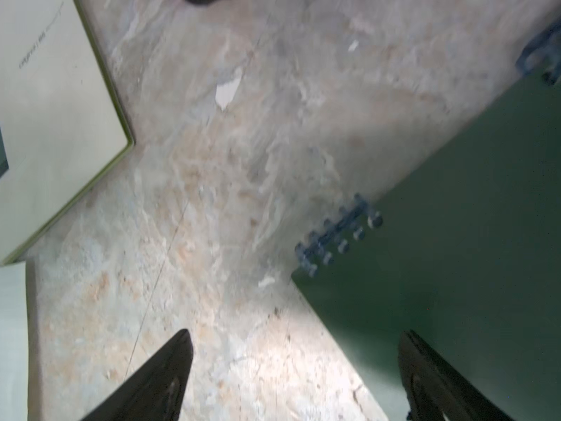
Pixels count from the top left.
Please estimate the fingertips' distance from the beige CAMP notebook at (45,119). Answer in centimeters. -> Around 28cm, I'd say.
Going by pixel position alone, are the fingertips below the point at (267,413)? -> No.
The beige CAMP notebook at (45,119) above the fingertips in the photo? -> Yes.
